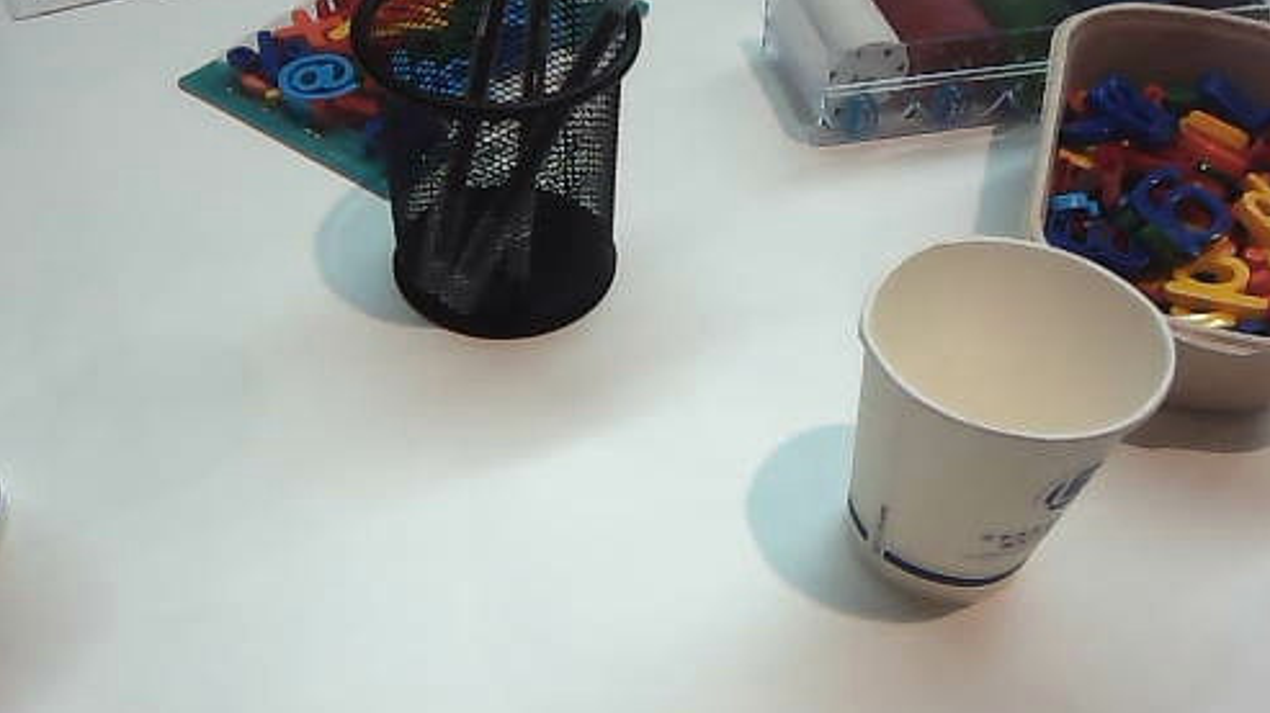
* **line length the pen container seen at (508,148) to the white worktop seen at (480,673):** 16 cm.
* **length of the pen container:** 11 cm.
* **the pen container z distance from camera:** 35 cm.
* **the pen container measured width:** 7 cm.
